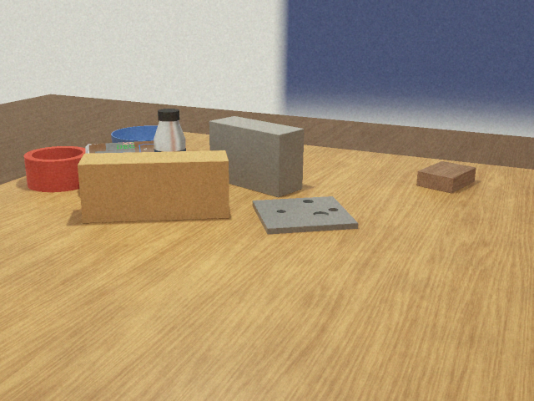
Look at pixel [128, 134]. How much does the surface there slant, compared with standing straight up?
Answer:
5 deg
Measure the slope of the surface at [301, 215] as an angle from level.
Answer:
0 deg
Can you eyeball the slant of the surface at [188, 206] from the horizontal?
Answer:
90 deg
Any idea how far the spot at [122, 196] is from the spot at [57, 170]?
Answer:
177 mm
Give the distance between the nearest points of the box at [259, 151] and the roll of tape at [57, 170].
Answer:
188 mm
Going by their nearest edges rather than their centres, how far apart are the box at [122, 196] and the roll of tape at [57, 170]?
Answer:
98 mm
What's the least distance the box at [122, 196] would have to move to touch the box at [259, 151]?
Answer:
76 mm
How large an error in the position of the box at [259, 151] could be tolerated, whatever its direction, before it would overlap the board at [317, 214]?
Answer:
30 mm
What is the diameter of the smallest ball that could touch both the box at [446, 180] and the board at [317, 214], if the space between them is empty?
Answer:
164 mm
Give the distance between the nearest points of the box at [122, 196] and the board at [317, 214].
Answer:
37 mm
